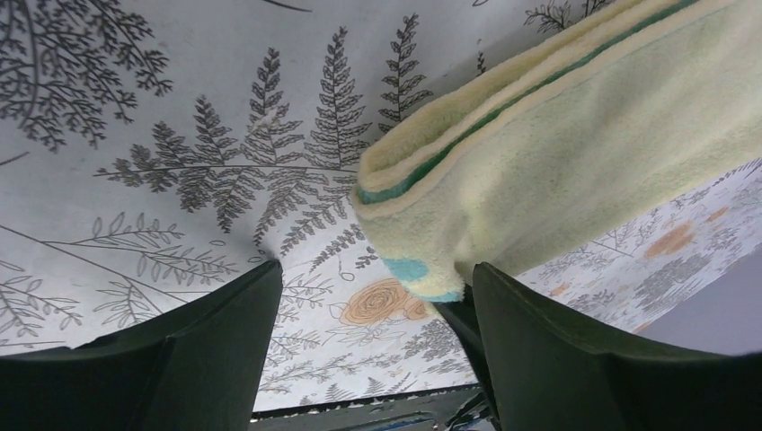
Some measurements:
Relative to the gripper, the towel at x=615, y=116 is on the right.
The gripper's remaining advance to be level with the towel at x=615, y=116 is 3.9 cm.
